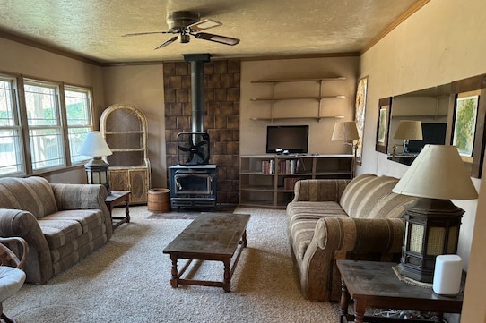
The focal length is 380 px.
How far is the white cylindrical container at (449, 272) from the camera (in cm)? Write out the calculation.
Opposite edges: (448, 254), (448, 296)
Actual size ≈ 22.3 cm
Size in the image = 296 − 254 = 42 px
Distance from the camera = focal length × actual size / size in the image = 380 × 22.3 / 42 = 201.8 cm
